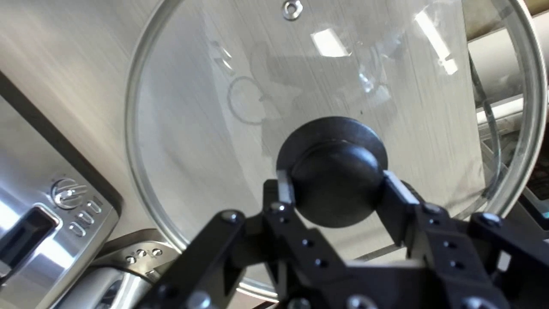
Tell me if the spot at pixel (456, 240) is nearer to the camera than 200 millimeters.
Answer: Yes.
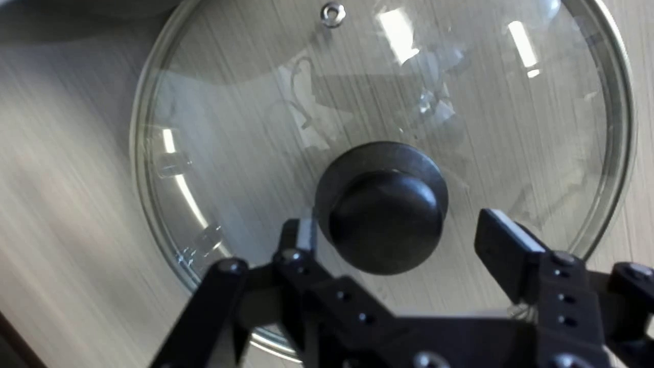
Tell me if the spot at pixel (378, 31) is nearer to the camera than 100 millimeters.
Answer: No.
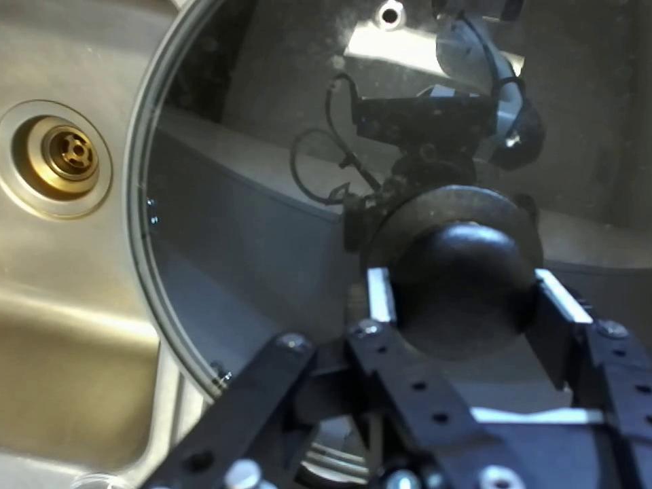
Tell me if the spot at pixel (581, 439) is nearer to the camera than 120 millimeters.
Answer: Yes.
